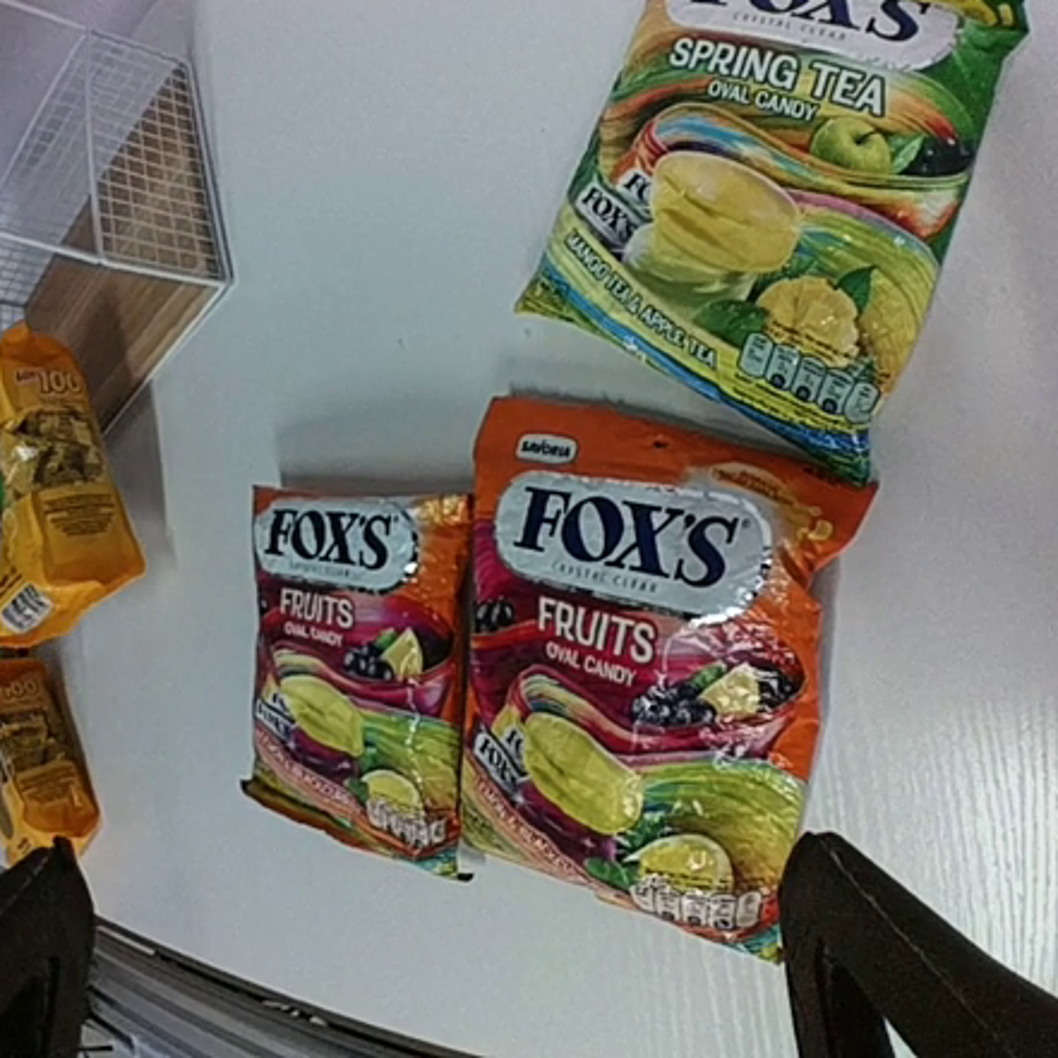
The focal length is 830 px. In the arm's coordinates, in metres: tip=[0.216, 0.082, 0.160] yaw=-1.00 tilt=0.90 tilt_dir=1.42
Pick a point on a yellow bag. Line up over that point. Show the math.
Yellow bag: pixel (17, 452)
Spot straight below the gripper: (815, 700)
Gap right in the image ≈ -0.388 m
Gap up in the image ≈ 0.101 m
Image right, in the arm's axes = (cos(yaw), sin(yaw)) = (cos(-1.00), sin(-1.00)) = (0.540, -0.841)
Image up, in the arm's axes = (-sin(yaw), cos(yaw)) = (0.841, 0.540)
Move = gap right × image right + gap up × image up = -0.388 × (0.540, -0.841) + 0.101 × (0.841, 0.540) = (-0.125, 0.381) m
Goal = tip + move = (0.216, 0.082) + (-0.125, 0.381) = (0.091, 0.463) m
Distance to move = √((-0.125)² + 0.381²) = 0.401 m
Lined up already (within 0.02 m)? 0.401 ≥ 0.02, so no
